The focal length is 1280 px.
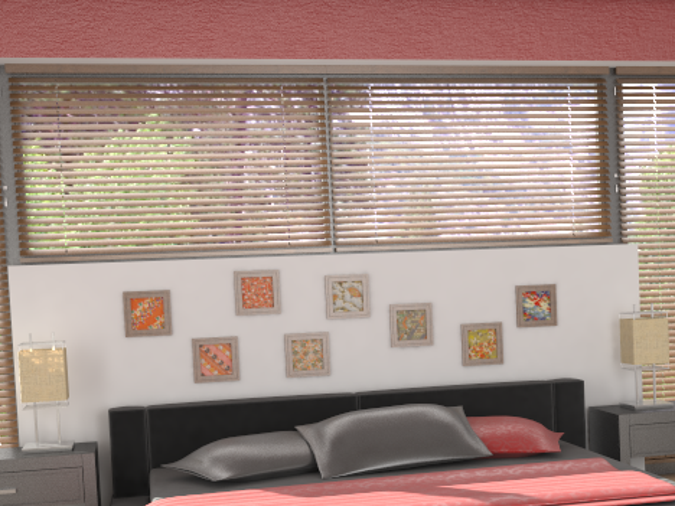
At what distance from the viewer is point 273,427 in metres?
5.67

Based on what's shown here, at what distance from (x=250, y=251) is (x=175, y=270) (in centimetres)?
45

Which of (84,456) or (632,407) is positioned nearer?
(84,456)

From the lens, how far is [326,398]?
571 cm

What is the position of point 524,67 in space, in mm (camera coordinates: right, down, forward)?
(924, -918, 6348)

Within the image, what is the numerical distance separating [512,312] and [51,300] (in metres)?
2.09

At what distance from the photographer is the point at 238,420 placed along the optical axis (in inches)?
222

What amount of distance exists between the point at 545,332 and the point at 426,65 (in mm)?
1414

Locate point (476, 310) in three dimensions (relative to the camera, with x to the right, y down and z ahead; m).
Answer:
(0.66, 0.27, 6.02)

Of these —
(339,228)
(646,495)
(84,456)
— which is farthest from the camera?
(339,228)

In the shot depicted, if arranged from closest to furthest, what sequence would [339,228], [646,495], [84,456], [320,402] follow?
[646,495], [84,456], [320,402], [339,228]

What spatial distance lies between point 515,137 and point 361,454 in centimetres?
205

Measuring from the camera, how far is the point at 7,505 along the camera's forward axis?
17.2 feet

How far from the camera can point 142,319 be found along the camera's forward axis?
19.0ft

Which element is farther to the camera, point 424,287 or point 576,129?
point 576,129

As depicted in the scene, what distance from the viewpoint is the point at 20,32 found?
5.84 meters

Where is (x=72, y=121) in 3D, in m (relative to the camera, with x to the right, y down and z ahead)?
(-1.18, -0.58, 6.03)

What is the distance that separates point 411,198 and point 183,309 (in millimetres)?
1247

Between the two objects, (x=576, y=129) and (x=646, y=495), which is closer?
(x=646, y=495)

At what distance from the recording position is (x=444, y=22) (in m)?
6.13

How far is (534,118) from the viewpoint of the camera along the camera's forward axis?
6.44 meters

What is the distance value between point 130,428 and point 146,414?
0.10 meters

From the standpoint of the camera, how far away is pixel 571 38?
245 inches
